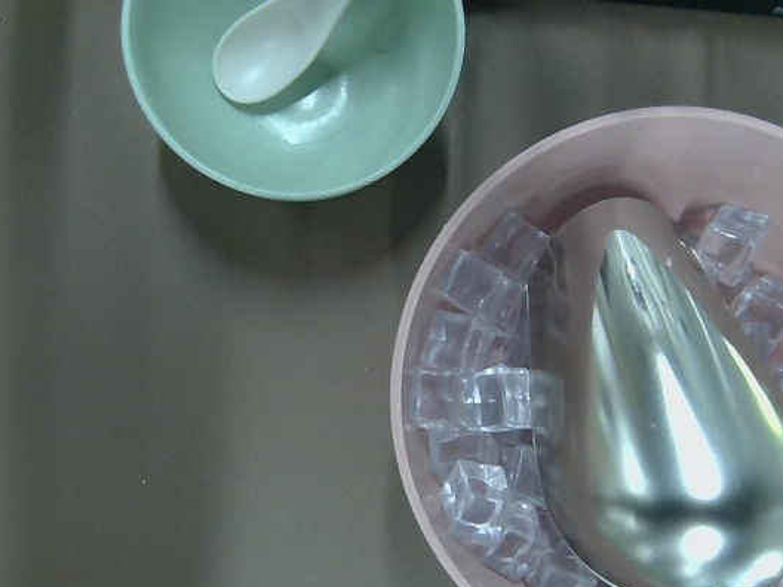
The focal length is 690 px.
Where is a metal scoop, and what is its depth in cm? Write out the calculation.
Position in the image: (679, 460)
Opposite edges: (565, 536), (782, 396)
Apparent size = √((782 − 565)² + (536 − 396)²) = 258 px
Real size ≈ 9.0 cm
Distance from the camera = focal length × real size ÷ apparent size = 690 × 9.0 ÷ 258 = 24.1 cm
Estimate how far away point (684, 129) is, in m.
0.24
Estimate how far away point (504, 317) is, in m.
0.28
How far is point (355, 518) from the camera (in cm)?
32.6
